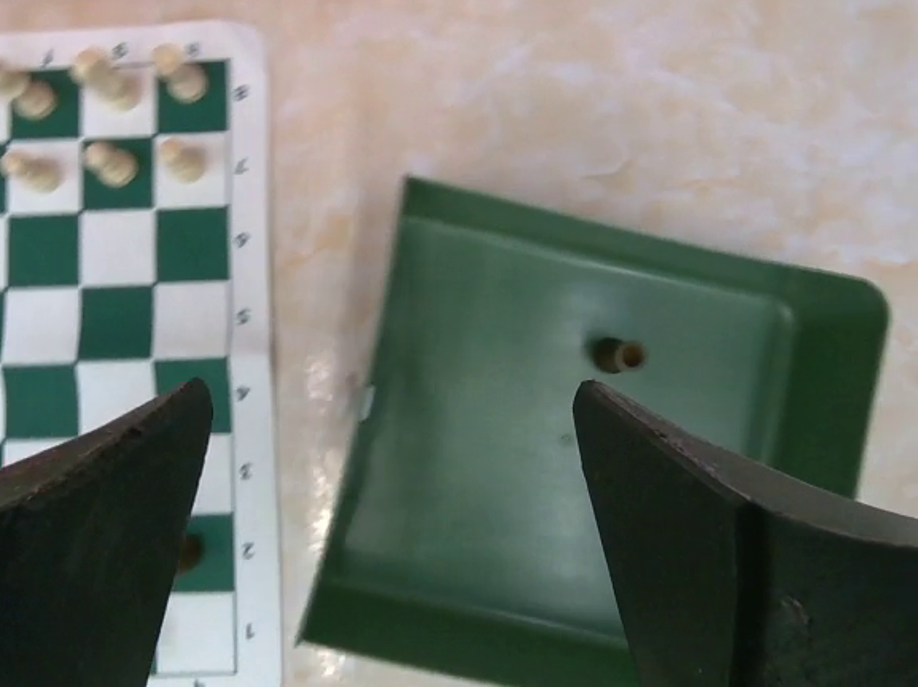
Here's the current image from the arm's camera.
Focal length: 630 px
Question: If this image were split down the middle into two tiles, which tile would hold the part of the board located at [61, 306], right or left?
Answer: left

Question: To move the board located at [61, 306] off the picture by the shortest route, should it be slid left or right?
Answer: left

